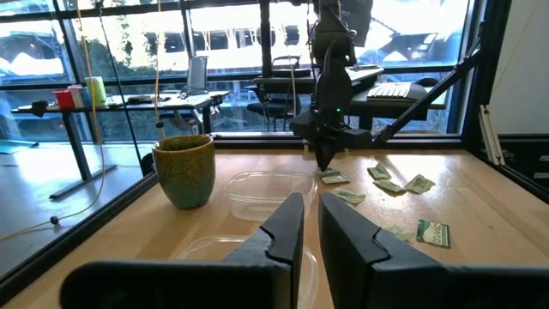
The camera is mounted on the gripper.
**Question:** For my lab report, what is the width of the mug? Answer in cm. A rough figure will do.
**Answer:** 9cm

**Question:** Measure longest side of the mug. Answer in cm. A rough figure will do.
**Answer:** 13cm

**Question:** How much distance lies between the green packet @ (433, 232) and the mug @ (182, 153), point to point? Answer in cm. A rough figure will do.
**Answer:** 39cm

